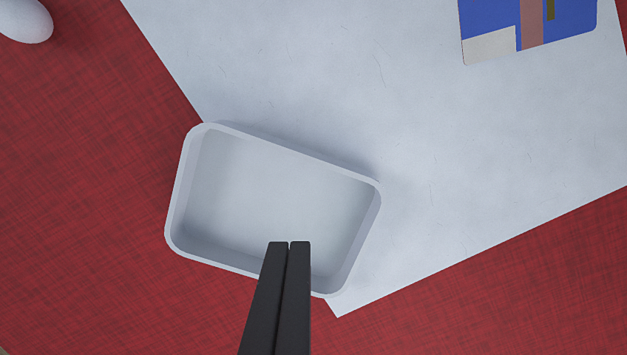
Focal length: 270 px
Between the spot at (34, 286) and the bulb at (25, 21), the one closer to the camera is the bulb at (25, 21).
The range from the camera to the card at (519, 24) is 174 millimeters.
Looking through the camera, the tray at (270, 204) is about 209 millimeters away.
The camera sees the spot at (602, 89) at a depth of 187 millimeters.
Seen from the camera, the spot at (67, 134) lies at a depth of 199 millimeters.
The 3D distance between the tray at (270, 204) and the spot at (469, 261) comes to 177 millimeters.
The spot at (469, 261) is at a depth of 230 millimeters.
